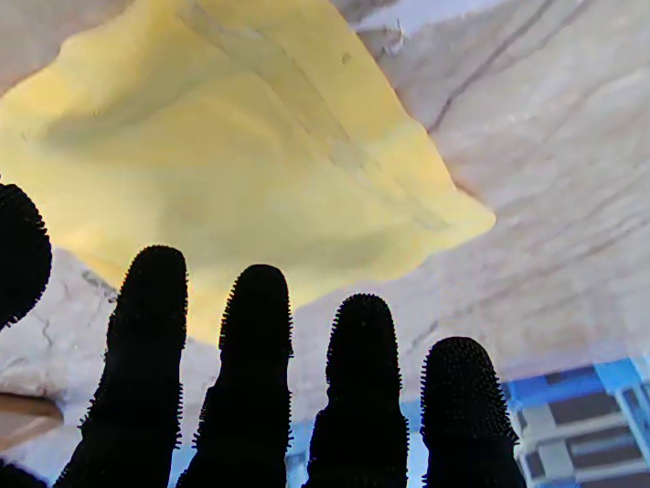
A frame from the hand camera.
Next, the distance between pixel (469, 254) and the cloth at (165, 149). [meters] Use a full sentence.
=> The straight-line distance between pixel (469, 254) and the cloth at (165, 149) is 0.145 meters.
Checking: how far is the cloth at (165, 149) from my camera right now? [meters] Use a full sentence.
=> The camera depth at the cloth at (165, 149) is 0.145 meters.
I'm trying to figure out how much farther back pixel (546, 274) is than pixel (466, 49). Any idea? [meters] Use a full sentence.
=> The offset in depth of pixel (546, 274) relative to pixel (466, 49) is 0.130 meters.
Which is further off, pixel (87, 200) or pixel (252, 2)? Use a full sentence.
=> Of pixel (87, 200) and pixel (252, 2), the more distant from the viewpoint is pixel (87, 200).
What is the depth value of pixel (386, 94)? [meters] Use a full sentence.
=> The camera depth at pixel (386, 94) is 0.143 meters.
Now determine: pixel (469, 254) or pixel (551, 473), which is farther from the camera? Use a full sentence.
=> In this photo, of pixel (469, 254) and pixel (551, 473), the more distant one is pixel (551, 473).
